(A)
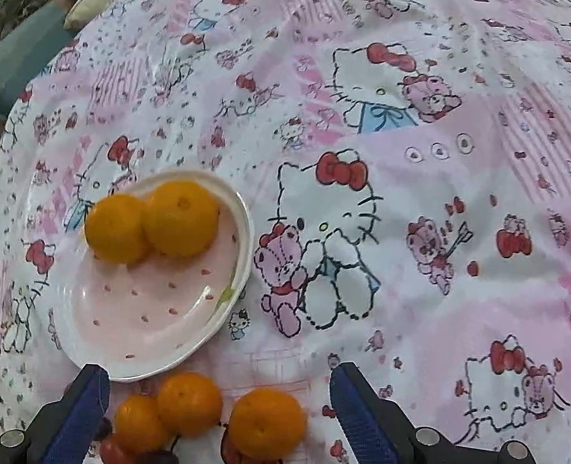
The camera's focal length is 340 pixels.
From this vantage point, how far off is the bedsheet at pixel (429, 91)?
27.1 cm.

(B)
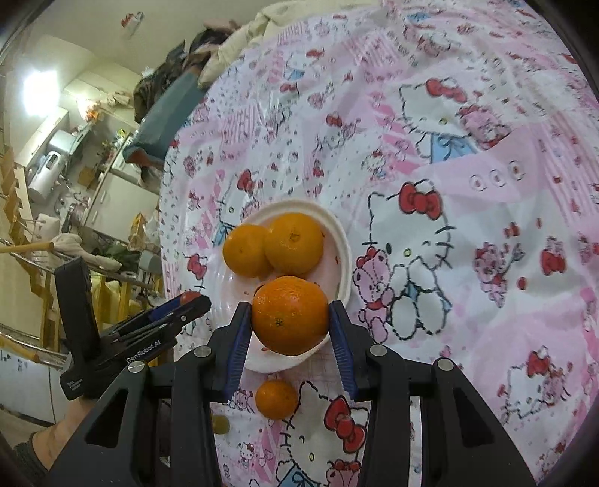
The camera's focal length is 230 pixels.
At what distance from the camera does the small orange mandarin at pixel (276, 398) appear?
18.5 cm.

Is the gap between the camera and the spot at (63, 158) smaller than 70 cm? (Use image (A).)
Yes.

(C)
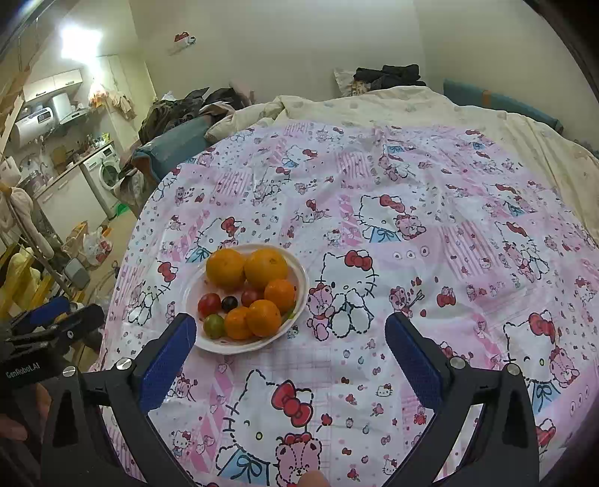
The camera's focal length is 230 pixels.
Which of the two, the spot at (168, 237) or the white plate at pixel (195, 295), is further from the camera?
The spot at (168, 237).

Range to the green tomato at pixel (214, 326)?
27.5 cm.

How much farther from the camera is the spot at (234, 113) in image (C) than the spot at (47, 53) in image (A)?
35.2 cm.

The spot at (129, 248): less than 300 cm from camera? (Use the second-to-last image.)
Yes.

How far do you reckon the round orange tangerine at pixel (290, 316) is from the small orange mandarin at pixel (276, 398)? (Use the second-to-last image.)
13.4 cm.

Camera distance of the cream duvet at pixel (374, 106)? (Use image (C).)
97.0 cm.

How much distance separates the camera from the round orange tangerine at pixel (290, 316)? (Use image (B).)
10.8 cm.

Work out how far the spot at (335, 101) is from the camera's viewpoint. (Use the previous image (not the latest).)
28.0 cm.

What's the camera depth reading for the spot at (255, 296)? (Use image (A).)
24.0 cm.

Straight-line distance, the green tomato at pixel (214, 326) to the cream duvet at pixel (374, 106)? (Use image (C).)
120.8 cm.

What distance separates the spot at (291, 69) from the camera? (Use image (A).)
35.7 cm.

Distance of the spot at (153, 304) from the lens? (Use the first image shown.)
26.7 cm.

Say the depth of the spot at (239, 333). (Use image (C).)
26.3 cm.

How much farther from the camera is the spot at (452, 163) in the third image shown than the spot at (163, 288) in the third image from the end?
18.7 cm.

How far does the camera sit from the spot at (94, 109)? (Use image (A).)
43.6 cm.

